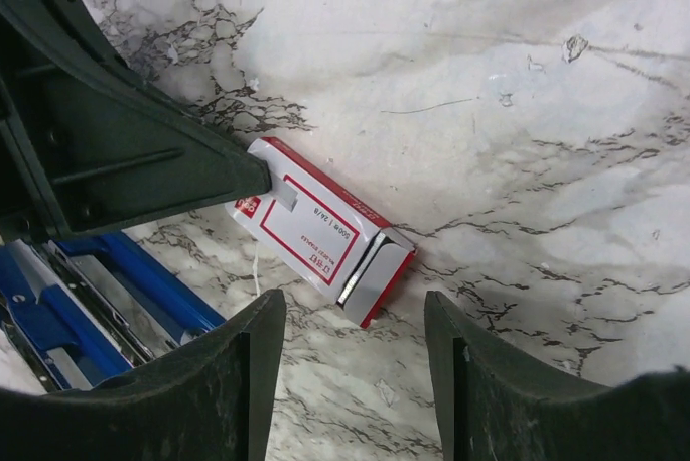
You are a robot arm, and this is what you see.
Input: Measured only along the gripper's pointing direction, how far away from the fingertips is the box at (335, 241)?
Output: 3.1 centimeters
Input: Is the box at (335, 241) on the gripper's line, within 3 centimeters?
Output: yes
